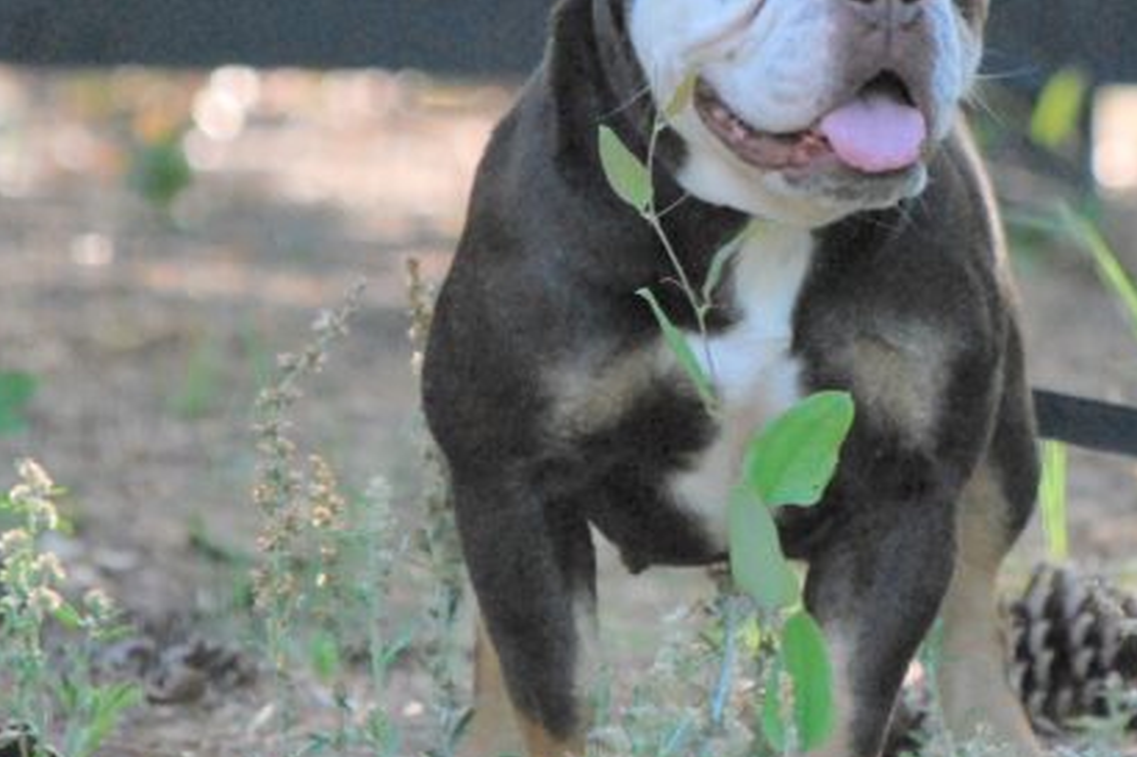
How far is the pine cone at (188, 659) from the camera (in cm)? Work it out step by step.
Edge pixels: (120, 624), (227, 689)
Real span ≈ 14.4 cm
Apparent span = √((227 − 120)² + (689 − 624)²) = 125 px
Focal length ≈ 6680 px
Distance = focal length × real span / apparent span = 6680 × 14.4 / 125 = 769.5 cm
